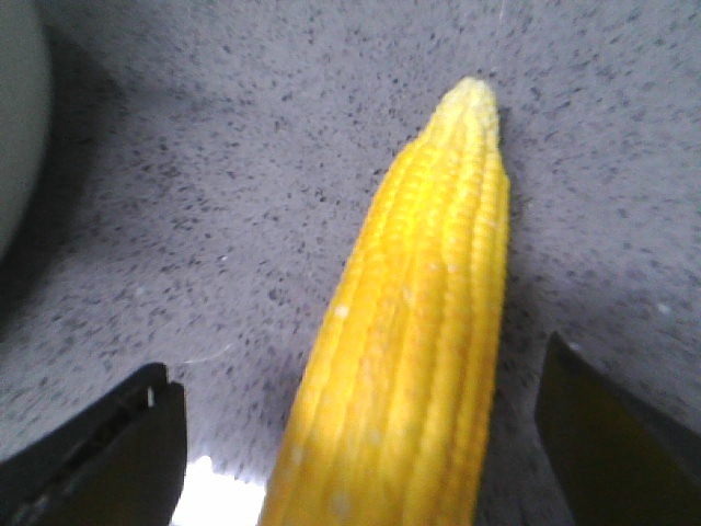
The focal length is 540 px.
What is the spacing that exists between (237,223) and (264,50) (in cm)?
7.9

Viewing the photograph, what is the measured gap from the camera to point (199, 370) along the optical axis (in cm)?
18.4

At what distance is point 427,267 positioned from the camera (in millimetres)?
141

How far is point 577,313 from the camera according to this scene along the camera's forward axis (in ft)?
0.567

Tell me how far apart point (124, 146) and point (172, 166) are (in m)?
0.024

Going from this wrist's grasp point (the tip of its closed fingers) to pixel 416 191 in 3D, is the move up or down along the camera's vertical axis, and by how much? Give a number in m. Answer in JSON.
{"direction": "up", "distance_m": 0.049}

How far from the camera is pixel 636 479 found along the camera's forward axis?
0.080 m

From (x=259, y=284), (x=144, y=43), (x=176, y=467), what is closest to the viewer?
(x=176, y=467)

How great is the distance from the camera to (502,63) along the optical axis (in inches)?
8.24

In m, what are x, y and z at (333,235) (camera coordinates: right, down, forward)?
(-0.005, -0.006, 0.194)

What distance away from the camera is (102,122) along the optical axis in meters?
0.226

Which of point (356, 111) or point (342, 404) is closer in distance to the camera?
point (342, 404)

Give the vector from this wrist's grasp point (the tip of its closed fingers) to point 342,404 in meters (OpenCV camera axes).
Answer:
(-0.004, 0.005, 0.013)

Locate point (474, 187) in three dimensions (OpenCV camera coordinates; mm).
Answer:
(36, -18, 152)

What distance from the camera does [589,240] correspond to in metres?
0.181

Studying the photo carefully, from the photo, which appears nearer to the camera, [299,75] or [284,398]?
[284,398]

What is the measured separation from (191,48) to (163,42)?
0.014 meters

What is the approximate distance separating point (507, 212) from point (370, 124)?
7.3 cm

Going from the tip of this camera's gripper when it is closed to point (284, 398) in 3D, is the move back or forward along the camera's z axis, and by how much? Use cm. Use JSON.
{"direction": "forward", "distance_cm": 6.0}

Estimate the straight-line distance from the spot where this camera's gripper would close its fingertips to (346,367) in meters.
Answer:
0.018

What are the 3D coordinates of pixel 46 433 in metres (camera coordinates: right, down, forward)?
(-0.101, 0.062, 0.184)

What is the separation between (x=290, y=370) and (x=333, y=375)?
0.158ft

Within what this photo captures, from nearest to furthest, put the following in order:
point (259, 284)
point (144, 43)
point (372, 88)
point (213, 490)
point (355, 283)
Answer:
point (355, 283), point (213, 490), point (259, 284), point (372, 88), point (144, 43)

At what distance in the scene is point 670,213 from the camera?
0.180 metres

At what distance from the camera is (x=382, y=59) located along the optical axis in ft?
0.715

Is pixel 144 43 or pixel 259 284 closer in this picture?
pixel 259 284

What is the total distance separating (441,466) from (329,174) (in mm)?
114
